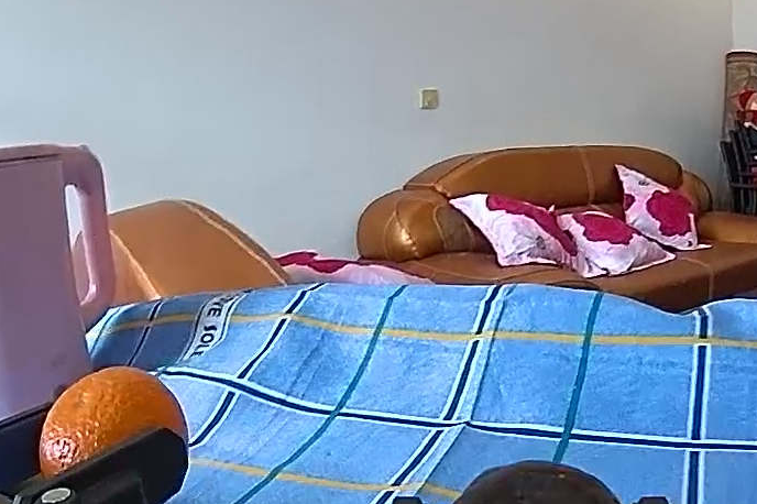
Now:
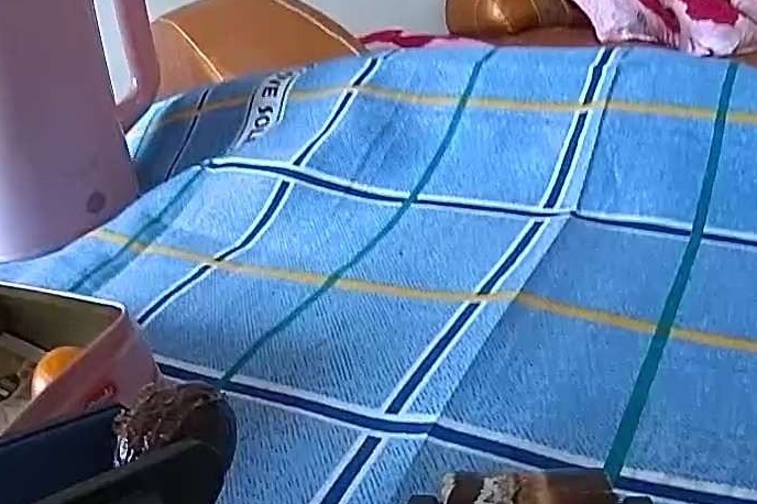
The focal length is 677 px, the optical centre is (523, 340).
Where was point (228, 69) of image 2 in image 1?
[162, 281]
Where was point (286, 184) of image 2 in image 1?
[232, 394]
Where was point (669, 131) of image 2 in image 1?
[545, 354]
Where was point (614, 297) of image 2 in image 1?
hidden
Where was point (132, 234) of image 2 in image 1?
hidden
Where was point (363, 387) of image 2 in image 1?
out of view
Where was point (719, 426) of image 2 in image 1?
out of view
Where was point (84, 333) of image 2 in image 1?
hidden
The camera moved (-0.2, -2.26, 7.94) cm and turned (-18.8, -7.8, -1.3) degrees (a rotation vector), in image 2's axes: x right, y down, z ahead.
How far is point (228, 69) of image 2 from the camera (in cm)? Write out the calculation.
Same point in image 1: (162, 281)
Lens distortion: too large to triangulate
Estimated depth ≈ 103.6 cm
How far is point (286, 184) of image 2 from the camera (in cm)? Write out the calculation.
Same point in image 1: (232, 394)
Lens distortion: too large to triangulate
Estimated depth ≈ 36.9 cm
